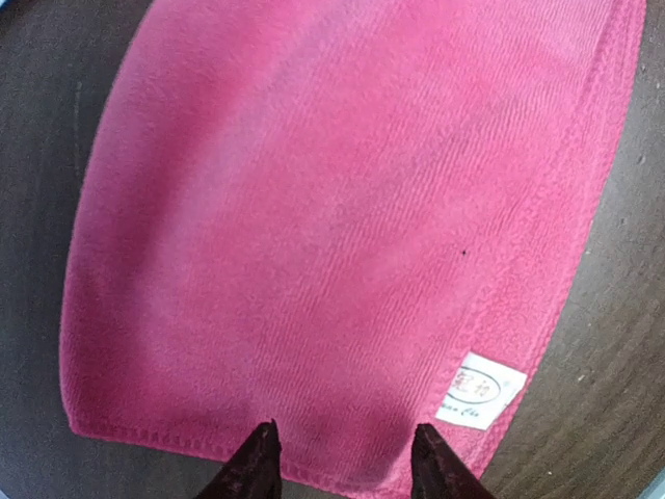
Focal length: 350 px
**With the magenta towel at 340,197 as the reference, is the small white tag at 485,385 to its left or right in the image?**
right

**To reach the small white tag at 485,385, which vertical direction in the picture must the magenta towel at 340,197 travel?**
down

